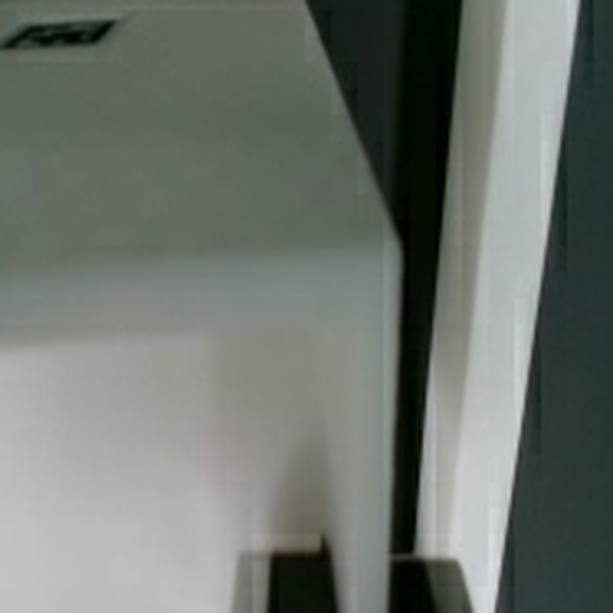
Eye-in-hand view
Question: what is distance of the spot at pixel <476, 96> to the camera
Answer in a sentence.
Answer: Seen from the camera, the spot at pixel <476, 96> lies at a depth of 15.7 centimetres.

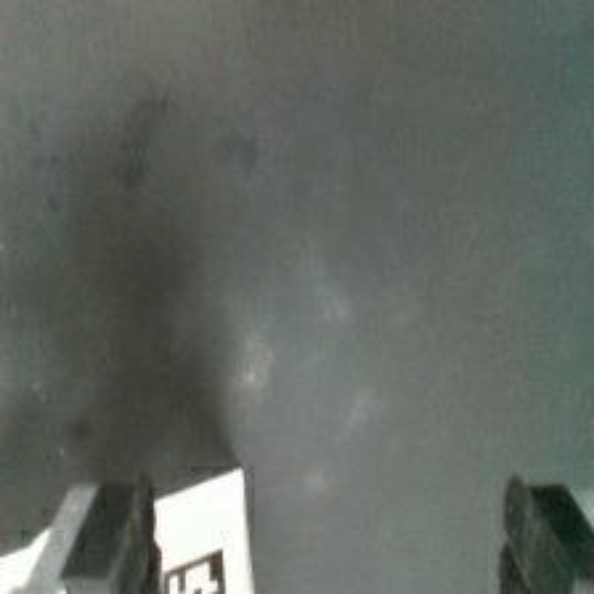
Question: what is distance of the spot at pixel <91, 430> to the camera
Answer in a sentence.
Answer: Seen from the camera, the spot at pixel <91, 430> lies at a depth of 14.5 centimetres.

